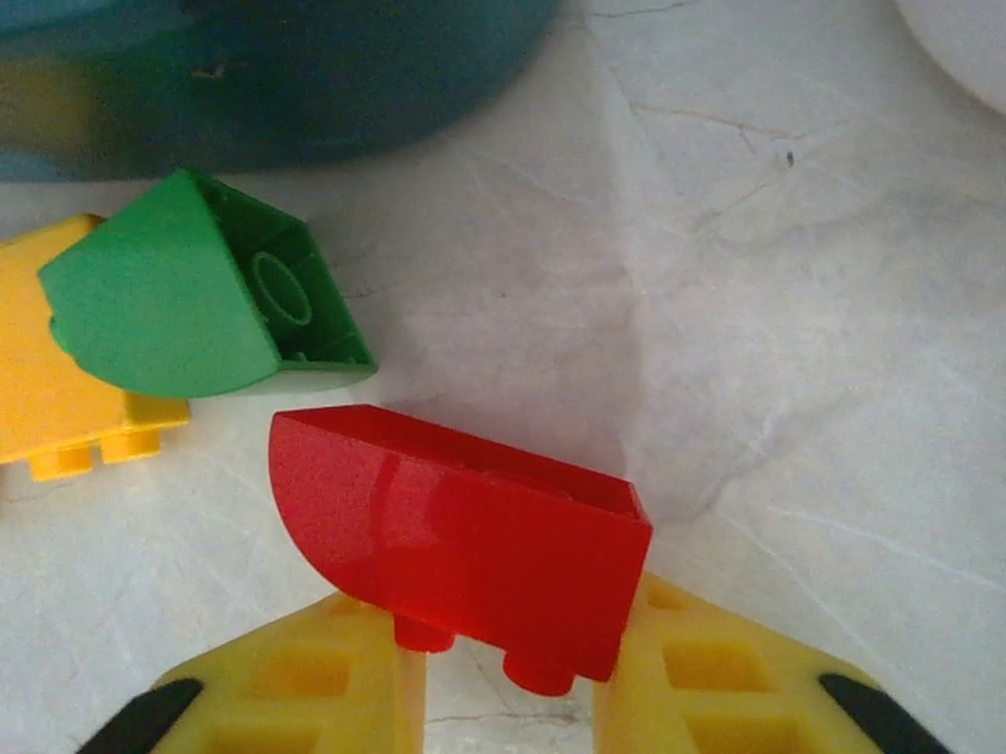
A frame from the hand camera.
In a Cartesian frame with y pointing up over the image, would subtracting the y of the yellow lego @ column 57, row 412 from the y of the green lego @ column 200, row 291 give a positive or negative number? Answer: positive
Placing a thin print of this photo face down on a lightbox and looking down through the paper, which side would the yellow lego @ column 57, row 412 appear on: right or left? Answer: right
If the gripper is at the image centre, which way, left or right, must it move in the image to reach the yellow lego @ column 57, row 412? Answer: left
